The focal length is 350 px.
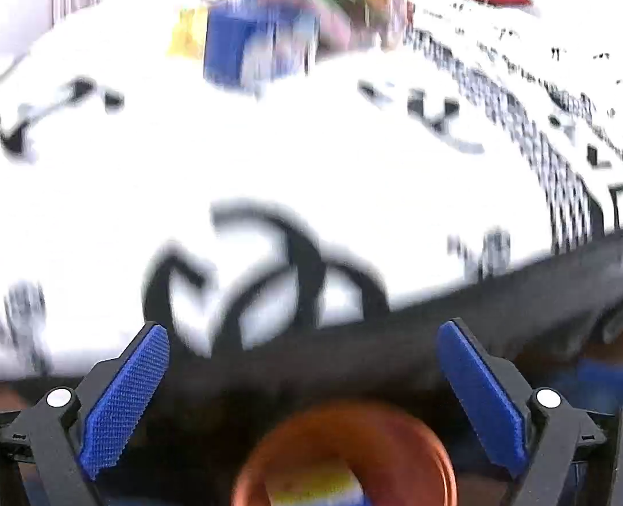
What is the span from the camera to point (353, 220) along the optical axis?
18.1 centimetres

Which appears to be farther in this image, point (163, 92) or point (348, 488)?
point (348, 488)

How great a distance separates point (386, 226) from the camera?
0.185m

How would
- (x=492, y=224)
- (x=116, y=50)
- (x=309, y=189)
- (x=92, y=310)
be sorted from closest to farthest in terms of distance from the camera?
(x=92, y=310), (x=309, y=189), (x=492, y=224), (x=116, y=50)

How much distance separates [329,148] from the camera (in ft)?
0.632

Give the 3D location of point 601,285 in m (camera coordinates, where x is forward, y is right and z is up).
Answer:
(0.309, 0.339, -0.045)

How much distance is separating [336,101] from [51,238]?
191 mm

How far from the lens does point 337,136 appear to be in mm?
199

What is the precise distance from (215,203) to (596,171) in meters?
0.370

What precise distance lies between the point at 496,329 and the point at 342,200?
0.206 meters

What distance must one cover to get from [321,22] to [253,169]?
6.05 inches

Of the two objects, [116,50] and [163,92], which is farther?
[116,50]

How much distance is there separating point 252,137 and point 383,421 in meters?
0.340

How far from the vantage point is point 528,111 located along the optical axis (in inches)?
12.45

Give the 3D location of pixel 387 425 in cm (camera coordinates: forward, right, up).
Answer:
(37.5, 9.0, -20.5)

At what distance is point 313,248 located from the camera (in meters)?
0.171

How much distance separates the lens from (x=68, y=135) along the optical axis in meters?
0.163

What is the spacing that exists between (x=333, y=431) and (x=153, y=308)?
0.340 metres

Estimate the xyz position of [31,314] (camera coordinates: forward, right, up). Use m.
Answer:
(0.131, -0.137, -0.033)

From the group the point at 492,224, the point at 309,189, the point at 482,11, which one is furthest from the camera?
the point at 482,11

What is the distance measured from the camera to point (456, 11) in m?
0.870

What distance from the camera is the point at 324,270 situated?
170 mm

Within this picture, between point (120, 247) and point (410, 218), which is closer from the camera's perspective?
point (120, 247)
